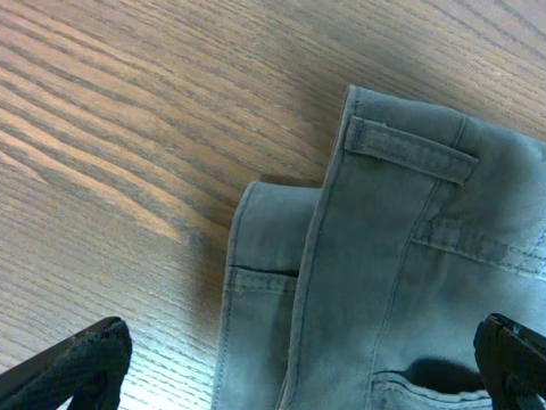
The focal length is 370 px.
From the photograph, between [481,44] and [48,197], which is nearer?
[48,197]

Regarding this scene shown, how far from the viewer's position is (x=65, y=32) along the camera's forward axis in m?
0.208

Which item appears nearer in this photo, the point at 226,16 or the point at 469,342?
the point at 469,342

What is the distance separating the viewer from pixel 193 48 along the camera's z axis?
0.692 ft

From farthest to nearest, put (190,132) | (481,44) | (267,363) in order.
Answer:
(481,44)
(190,132)
(267,363)

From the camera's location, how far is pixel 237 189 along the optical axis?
0.642 ft

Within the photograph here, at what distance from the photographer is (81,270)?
0.183 metres

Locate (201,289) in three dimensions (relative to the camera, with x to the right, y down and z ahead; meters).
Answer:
(-0.034, 0.042, 0.185)

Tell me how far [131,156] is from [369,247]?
129 millimetres

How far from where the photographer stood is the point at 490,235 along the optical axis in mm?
184

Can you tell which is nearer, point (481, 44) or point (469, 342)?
point (469, 342)

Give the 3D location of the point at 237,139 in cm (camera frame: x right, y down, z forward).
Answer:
(-1.9, -3.5, 20.2)

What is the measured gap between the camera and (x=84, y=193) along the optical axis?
0.191 m

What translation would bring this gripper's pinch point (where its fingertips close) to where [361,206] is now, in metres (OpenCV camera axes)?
(0.036, -0.033, 0.083)

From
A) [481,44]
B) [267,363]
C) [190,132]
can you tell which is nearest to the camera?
[267,363]

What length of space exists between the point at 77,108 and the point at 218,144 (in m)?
0.074

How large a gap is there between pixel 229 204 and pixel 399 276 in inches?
3.70

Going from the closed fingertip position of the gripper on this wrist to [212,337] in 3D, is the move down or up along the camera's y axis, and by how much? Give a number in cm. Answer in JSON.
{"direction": "down", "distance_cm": 3.0}

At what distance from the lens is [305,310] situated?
17.5 cm

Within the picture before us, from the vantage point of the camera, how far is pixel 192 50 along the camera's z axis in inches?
8.29

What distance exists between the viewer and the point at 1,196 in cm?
18.8

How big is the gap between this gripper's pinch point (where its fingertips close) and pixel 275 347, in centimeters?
9.0

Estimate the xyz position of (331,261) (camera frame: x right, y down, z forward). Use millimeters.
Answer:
(28, 27, 177)

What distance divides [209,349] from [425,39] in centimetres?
21.8

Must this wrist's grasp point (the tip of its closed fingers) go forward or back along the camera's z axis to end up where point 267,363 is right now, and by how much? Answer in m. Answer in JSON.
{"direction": "forward", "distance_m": 0.082}

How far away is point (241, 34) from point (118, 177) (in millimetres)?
105

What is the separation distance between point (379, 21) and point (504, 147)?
108 millimetres
